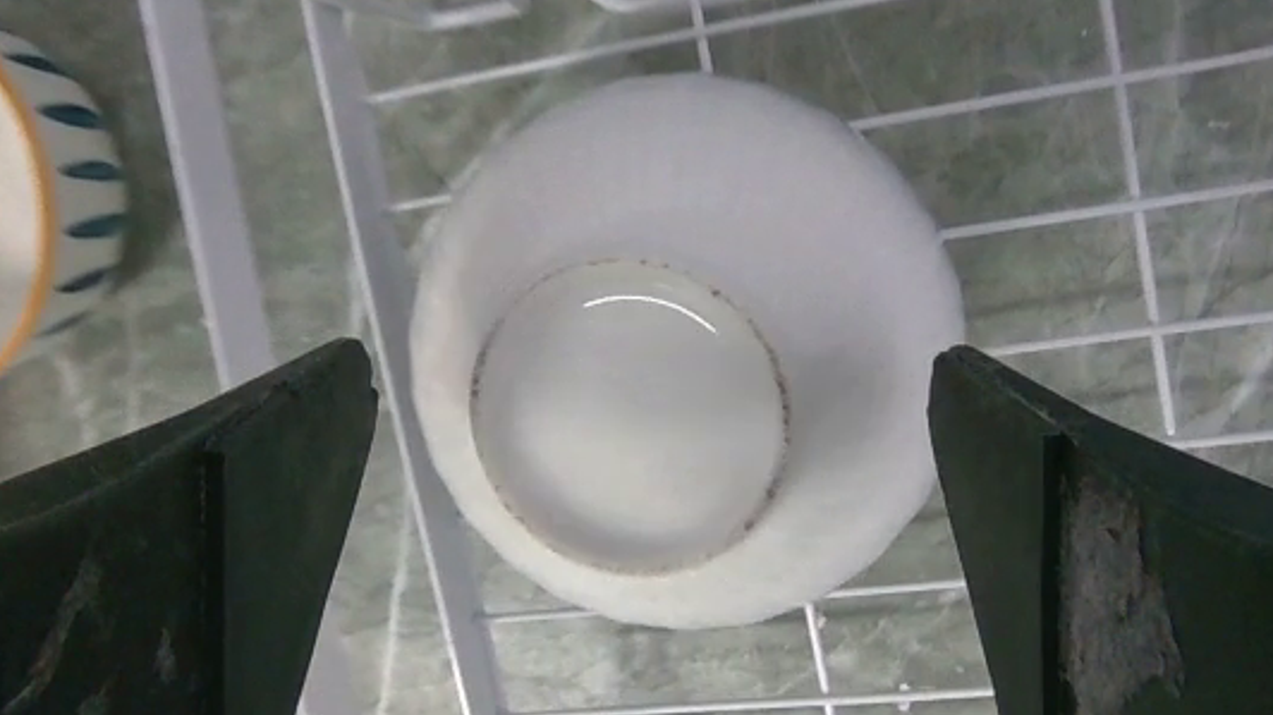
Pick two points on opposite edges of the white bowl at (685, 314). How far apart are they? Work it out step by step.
Physical size ≈ 10.5 cm
Edges: (632, 619), (732, 81)
Apparent size = √((732 − 632)² + (619 − 81)²) = 547 px
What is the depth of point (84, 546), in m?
0.075
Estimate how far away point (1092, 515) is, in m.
0.094
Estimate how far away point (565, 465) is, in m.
0.156
